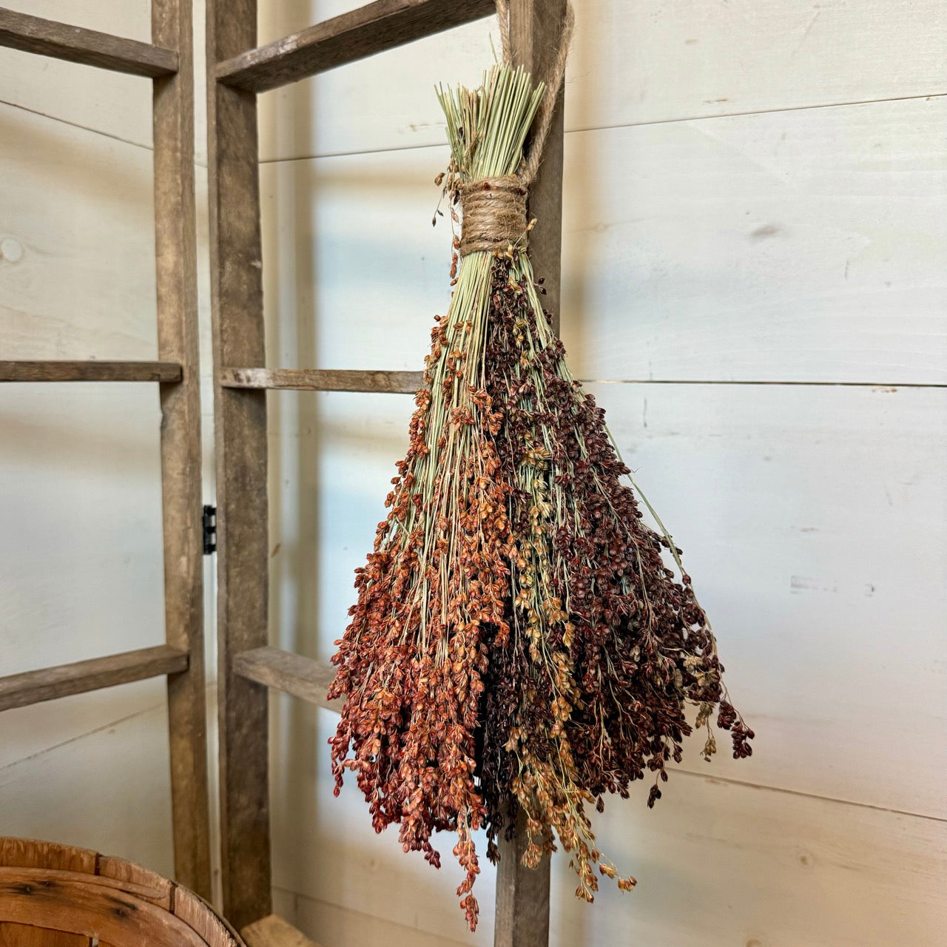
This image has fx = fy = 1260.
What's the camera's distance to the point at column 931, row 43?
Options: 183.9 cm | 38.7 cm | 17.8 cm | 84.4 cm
84.4 cm
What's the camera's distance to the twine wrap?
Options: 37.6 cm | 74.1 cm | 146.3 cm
74.1 cm
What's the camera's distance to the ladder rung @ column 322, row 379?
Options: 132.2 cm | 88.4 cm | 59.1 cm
88.4 cm
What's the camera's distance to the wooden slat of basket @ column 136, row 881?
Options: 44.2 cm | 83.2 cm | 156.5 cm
83.2 cm
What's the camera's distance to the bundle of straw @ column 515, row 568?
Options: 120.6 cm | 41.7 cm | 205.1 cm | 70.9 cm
70.9 cm
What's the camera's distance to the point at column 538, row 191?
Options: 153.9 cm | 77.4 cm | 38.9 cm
77.4 cm
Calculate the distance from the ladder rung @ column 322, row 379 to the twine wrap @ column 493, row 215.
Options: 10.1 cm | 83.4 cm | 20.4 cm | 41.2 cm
20.4 cm
